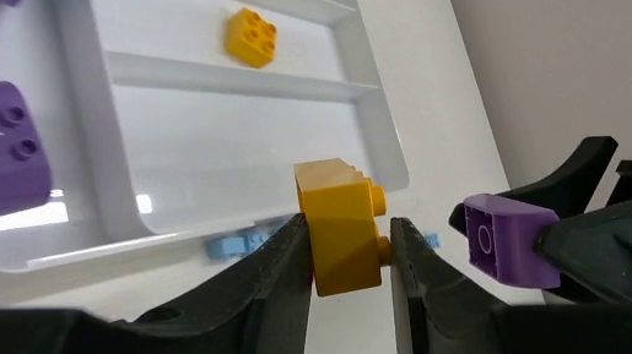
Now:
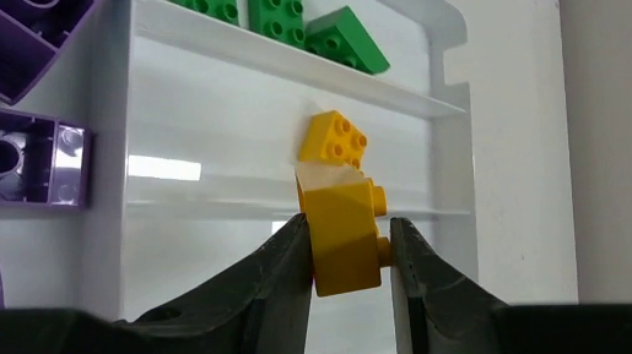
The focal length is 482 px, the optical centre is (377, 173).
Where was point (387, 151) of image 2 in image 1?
[299, 48]
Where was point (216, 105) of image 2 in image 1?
[152, 8]
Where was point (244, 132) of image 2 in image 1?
[179, 29]
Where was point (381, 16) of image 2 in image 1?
out of view
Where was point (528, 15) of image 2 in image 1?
out of view
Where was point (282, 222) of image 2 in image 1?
[226, 95]
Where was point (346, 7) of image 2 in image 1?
out of view
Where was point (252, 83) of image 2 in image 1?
out of view
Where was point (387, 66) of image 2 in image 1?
out of view
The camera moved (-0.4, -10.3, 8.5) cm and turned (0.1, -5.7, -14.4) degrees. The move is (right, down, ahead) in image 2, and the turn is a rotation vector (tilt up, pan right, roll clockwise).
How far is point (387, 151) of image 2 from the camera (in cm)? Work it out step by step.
Match in image 1: (299, 48)
Lens distortion: small
Without the rotation = (299, 48) rotated by (-0.1, 5.7, 14.4) degrees = (380, 40)
Shift in y = 40 − 151 = -111 px
Pixels from centre = 40 − 173 = -133 px
Depth = (focal length × move down − pixels from centre × move ahead) ÷ shift = (482 × (-10.3) − (-133) × 8.5) ÷ (-111) = (-4964.6 − (-1130.5)) ÷ (-111) = -3834.1 ÷ (-111) = 34.5 cm
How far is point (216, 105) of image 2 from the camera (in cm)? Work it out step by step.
Match in image 1: (152, 8)
Lens distortion: small
Without the rotation = (152, 8) rotated by (-0.1, 5.7, 14.4) degrees = (253, -28)
Shift in y = -28 − 105 = -133 px
Pixels from centre = -28 − 173 = -201 px
Depth = (focal length × move down − pixels from centre × move ahead) ÷ shift = (482 × (-10.3) − (-201) × 8.5) ÷ (-133) = (-4964.6 − (-1708.5)) ÷ (-133) = -3256.1 ÷ (-133) = 24.5 cm
